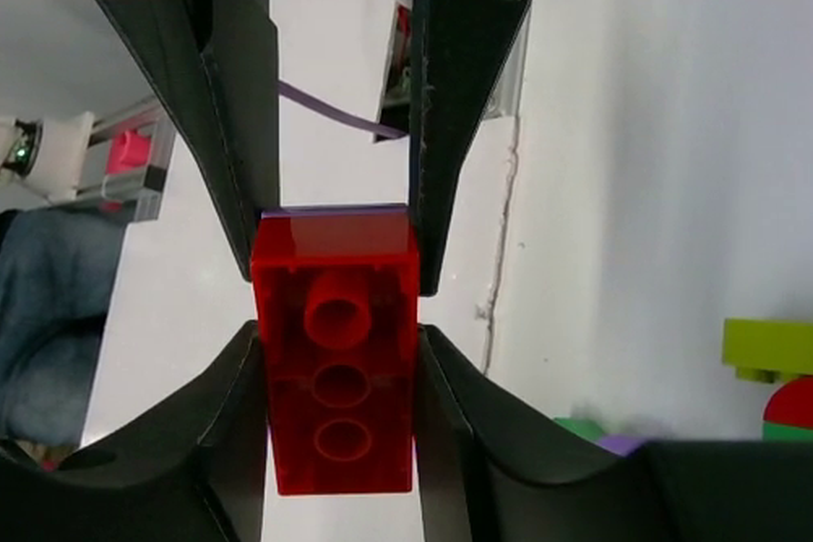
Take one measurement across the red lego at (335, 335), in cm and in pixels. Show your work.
True size ~ 6.5 cm
Edges: (335, 211), (335, 492)
Size in the image = 492 - 211 = 281 px
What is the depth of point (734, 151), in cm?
29.8
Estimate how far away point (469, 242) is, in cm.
40.1
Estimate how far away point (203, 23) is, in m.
0.110
